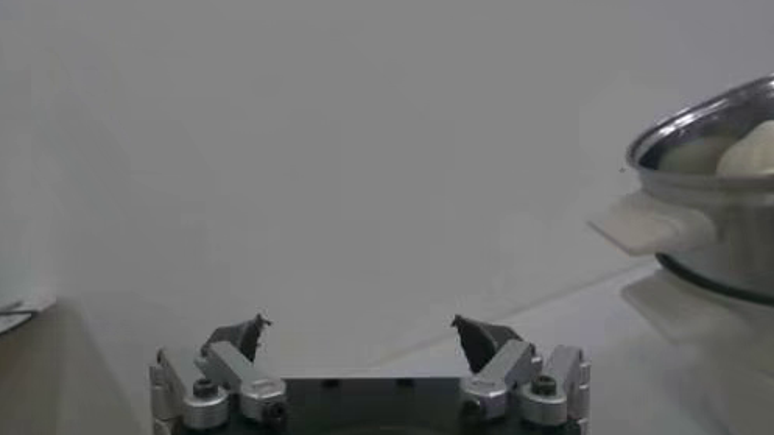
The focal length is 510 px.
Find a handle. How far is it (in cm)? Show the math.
Position in the image: (650, 226)
Edges: (589, 223), (714, 223)
Apparent size = 714 - 589 = 125 px
True size ≈ 7.9 cm
Depth = focal length · true size / apparent size = 510 · 7.9 / 125 = 32.2 cm
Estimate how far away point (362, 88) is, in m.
0.647
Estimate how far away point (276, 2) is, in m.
0.627
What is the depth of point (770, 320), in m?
0.287
